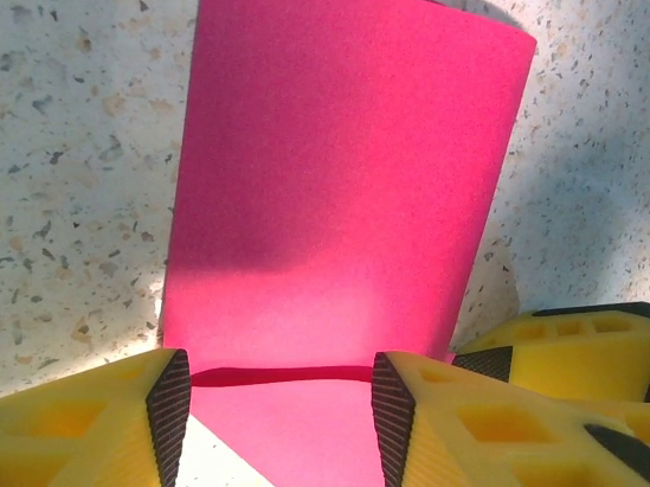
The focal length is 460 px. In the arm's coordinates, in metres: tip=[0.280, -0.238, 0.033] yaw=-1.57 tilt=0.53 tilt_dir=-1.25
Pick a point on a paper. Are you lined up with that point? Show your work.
Paper: pixel (354, 102)
Going straight down, the gripper lands at: (237, 320)
Gap right in the image ~ 0.031 m
Gap up in the image ~ 0.050 m
Image right, in the arm's axes = (cos(yaw), sin(yaw)) = (cos(-1.57), sin(-1.57)) = (0.001, -1.000)
Image up, in the arm's axes = (-sin(yaw), cos(yaw)) = (1.000, 0.001)
Move = gap right * image right + gap up * image up = 0.031 * (0.001, -1.000) + 0.050 * (1.000, 0.001) = (0.050, -0.031) m
Target = tip + move = (0.280, -0.238) + (0.050, -0.031) = (0.330, -0.269) m
Distance to move = sqrt(0.050**2 + (-0.031)**2) = 0.059 m
Lined up (within 0.02 m)? 0.059 >= 0.02, so no
